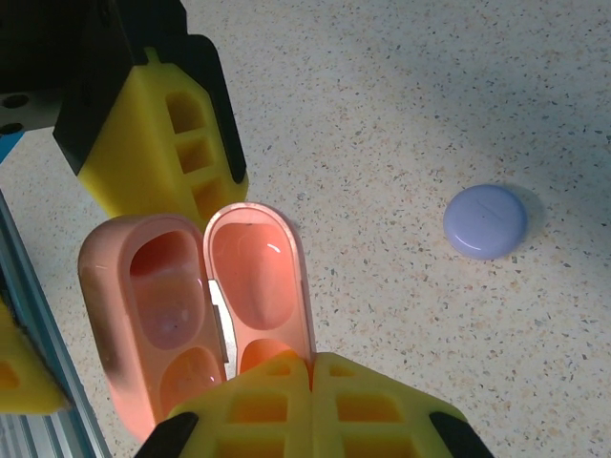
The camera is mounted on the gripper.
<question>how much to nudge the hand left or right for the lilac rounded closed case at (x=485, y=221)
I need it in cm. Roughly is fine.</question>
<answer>right: 11 cm</answer>
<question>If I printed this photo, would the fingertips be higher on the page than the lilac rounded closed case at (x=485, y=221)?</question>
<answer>no</answer>
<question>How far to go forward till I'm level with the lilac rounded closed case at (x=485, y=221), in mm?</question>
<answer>144 mm</answer>
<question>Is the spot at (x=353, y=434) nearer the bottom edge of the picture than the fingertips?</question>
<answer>yes</answer>
